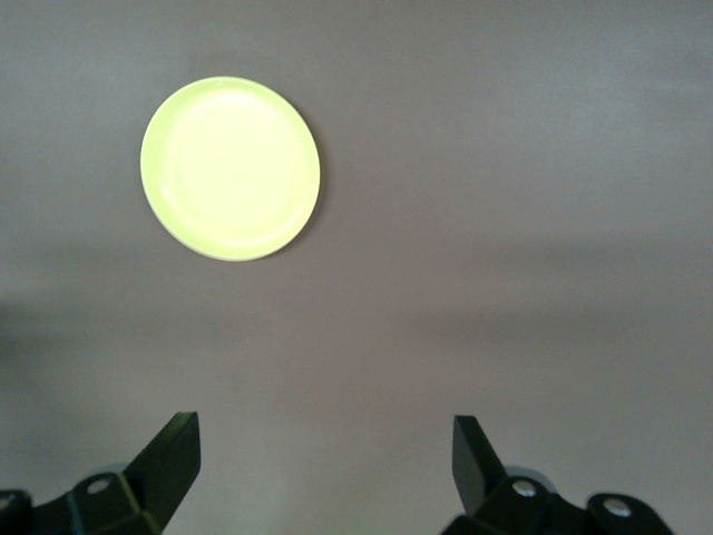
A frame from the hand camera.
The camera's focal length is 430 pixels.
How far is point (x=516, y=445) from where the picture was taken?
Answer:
55.4 cm.
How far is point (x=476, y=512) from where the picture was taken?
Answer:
9.5 cm.
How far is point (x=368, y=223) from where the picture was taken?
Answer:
47.8 cm.
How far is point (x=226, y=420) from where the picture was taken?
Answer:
54.3 cm.
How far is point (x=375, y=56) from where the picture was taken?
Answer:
43.3 cm.
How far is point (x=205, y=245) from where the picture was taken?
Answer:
47.4 cm.
